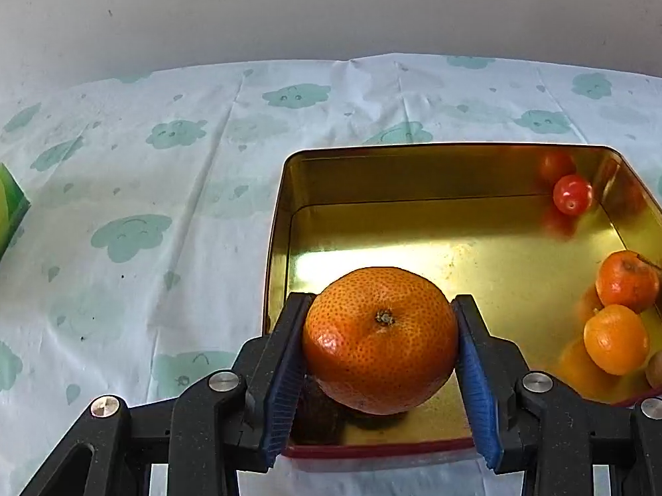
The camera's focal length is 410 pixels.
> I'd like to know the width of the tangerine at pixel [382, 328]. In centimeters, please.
around 3.9cm
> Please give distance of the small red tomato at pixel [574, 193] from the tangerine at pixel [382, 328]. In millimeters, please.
around 225mm
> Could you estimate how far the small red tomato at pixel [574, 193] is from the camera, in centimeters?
around 26.9cm
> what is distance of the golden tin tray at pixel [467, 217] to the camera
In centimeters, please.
around 27.9cm
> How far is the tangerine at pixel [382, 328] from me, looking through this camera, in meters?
around 0.094m
